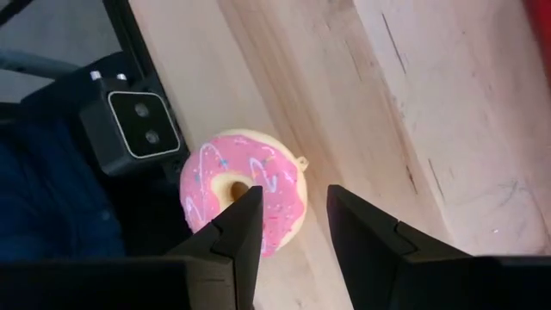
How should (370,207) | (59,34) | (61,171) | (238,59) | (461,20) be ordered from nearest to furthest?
(370,207), (461,20), (238,59), (61,171), (59,34)

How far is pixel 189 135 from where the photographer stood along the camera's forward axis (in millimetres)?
202

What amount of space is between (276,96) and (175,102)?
0.08 meters

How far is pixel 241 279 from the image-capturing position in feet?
0.22

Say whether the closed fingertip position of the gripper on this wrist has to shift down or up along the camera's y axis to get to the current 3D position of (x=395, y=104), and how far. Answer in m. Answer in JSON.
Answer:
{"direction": "up", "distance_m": 0.046}

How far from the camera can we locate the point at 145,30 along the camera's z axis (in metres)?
0.20

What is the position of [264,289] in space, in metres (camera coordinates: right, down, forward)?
(-0.007, 0.098, 0.201)

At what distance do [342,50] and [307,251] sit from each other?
130mm

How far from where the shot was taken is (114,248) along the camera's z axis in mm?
476

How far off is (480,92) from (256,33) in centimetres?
13.3

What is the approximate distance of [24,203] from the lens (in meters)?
0.45

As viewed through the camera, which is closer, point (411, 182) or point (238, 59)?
point (411, 182)

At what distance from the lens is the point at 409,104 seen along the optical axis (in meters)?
0.16

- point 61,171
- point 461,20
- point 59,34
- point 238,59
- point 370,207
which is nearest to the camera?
point 370,207

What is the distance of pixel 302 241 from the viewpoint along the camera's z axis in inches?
7.39

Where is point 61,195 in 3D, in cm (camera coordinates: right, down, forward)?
(-36.1, 7.1, 47.0)

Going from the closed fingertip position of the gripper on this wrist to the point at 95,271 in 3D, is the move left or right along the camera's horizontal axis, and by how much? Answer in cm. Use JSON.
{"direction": "left", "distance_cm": 3.2}

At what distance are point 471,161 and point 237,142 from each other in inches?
5.14

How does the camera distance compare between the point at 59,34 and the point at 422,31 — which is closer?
the point at 422,31

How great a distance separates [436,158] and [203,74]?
156 mm

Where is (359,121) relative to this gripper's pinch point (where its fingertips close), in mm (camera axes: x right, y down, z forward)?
(40, -37, 59)

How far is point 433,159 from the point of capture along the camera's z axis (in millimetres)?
159

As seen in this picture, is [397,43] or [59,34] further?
[59,34]

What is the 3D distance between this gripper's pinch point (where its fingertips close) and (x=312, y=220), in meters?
0.08

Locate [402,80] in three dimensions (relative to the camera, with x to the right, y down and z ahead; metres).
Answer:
(0.072, -0.041, 0.158)

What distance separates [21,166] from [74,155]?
0.08 m

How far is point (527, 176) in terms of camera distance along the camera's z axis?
0.15 meters
